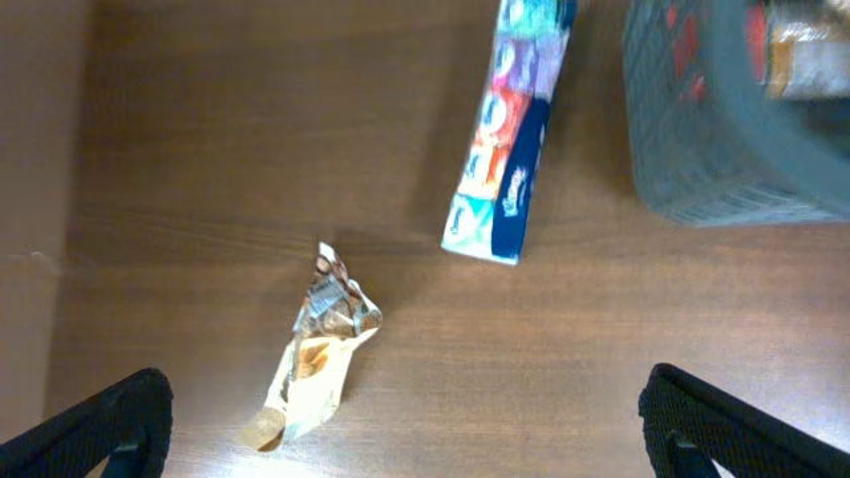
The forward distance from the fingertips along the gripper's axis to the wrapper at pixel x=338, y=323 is 25.7 cm.
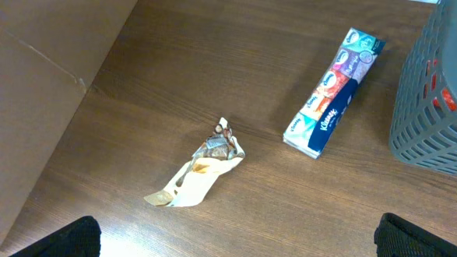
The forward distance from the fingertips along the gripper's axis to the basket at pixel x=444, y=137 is 19.3 cm.
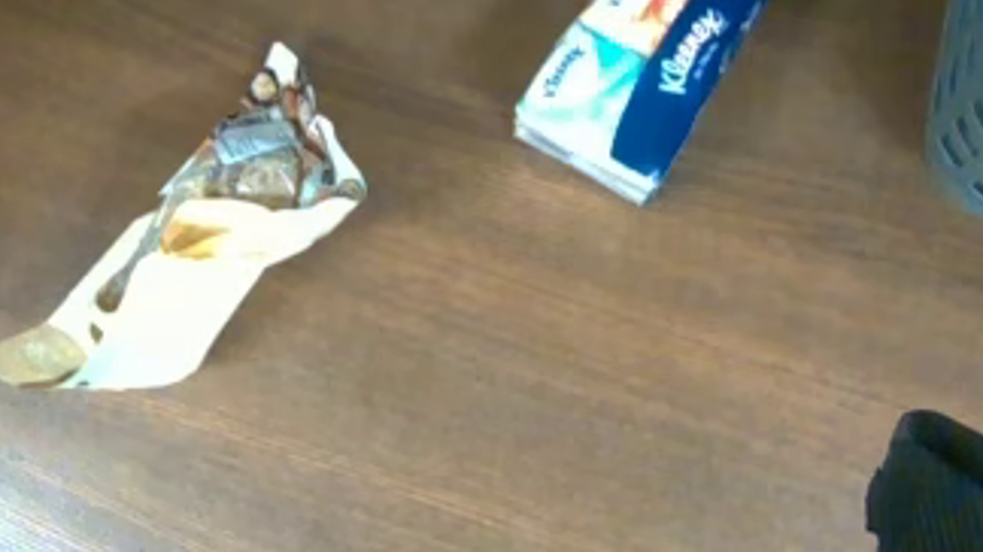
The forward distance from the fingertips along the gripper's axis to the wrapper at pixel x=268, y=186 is 32.2 cm.
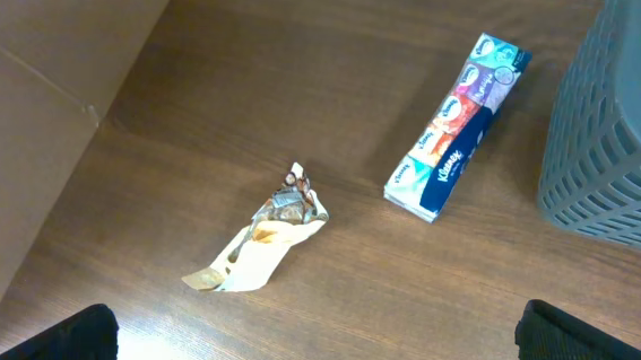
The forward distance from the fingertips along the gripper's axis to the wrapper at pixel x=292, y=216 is 32.2 cm.
